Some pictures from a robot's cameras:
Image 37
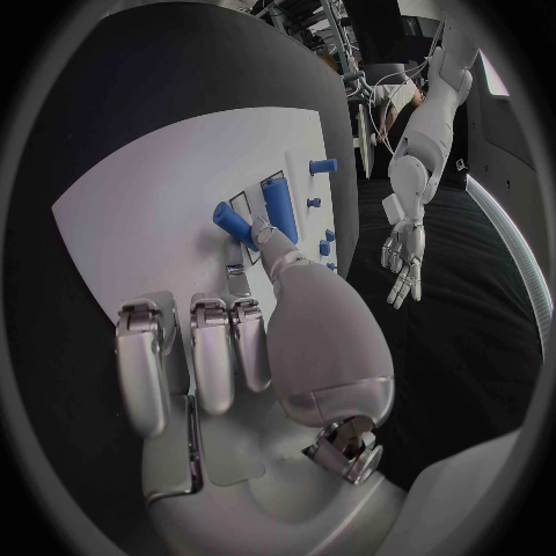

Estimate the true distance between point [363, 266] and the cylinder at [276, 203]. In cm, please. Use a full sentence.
The estimated distance from the cylinder at [276, 203] to point [363, 266] is 103.2cm.
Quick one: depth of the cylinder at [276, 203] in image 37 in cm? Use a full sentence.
The cylinder at [276, 203] in image 37 sits 14.5cm from the camera.
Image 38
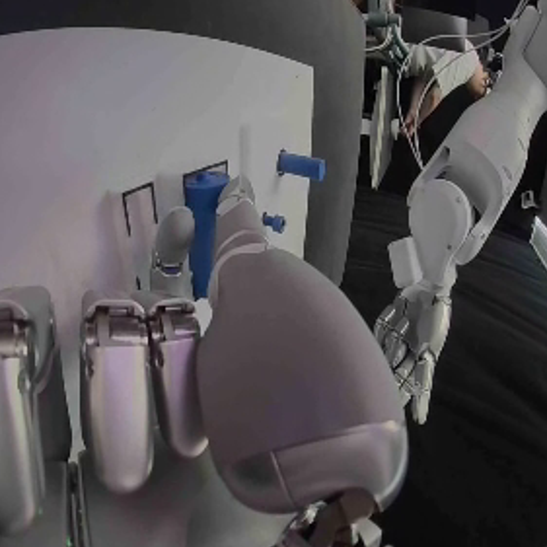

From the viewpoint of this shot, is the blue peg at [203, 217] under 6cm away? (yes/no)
no
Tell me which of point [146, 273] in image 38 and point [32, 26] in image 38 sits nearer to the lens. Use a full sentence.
Of the two, point [146, 273] in image 38 and point [32, 26] in image 38, the one nearest the camera is point [32, 26] in image 38.
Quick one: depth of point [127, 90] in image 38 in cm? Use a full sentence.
The estimated depth of point [127, 90] in image 38 from the camera is 10.3cm.
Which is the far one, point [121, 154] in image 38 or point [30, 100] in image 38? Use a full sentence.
Of point [121, 154] in image 38 and point [30, 100] in image 38, the one farther from the camera is point [121, 154] in image 38.
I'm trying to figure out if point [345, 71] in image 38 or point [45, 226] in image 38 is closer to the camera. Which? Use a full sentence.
Point [345, 71] in image 38 and point [45, 226] in image 38 differ in depth, and the closer of them is point [45, 226] in image 38.
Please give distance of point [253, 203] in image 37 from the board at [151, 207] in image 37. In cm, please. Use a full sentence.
In the real scene, point [253, 203] in image 37 and the board at [151, 207] in image 37 are separated by 9.7cm, point to point.
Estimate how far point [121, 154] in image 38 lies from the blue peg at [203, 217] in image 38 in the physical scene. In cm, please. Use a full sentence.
As the crow flies, the blue peg at [203, 217] in image 38 to point [121, 154] in image 38 is 5.2cm.
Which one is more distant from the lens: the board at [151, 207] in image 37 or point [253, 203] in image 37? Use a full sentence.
Of the pair the board at [151, 207] in image 37 and point [253, 203] in image 37, the one farther out is point [253, 203] in image 37.
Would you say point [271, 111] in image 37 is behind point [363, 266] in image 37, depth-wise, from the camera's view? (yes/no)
no
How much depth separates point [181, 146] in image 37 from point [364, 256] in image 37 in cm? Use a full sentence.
Relative to the camera, point [364, 256] in image 37 is deeper than point [181, 146] in image 37 by 93.8cm.
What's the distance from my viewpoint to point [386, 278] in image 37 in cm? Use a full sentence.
The distance from the camera to point [386, 278] in image 37 comes out to 85.1cm.
